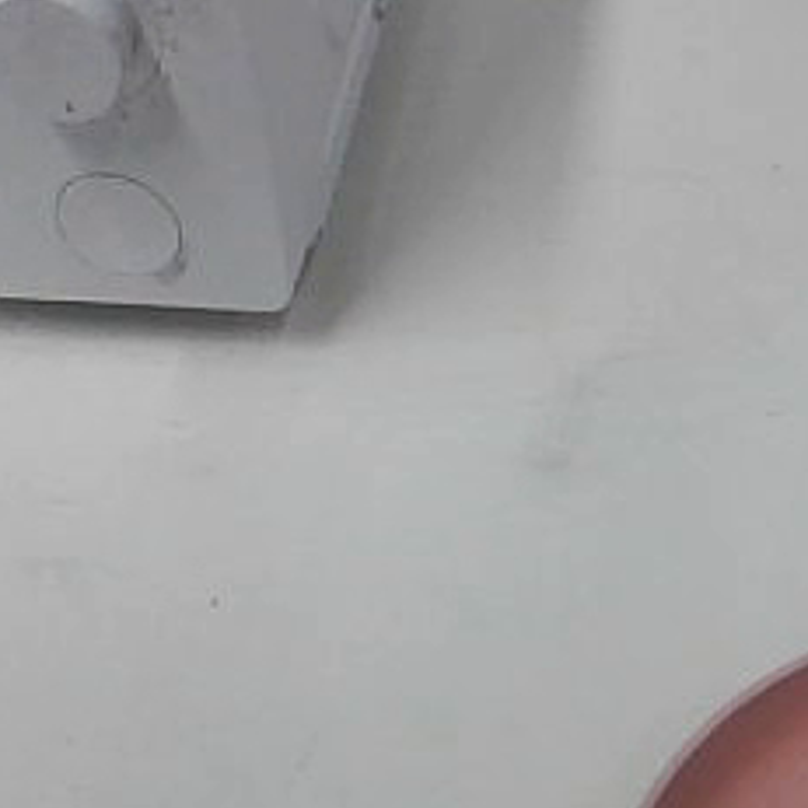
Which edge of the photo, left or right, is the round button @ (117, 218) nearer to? Left.
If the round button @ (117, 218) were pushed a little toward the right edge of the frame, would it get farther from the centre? No.
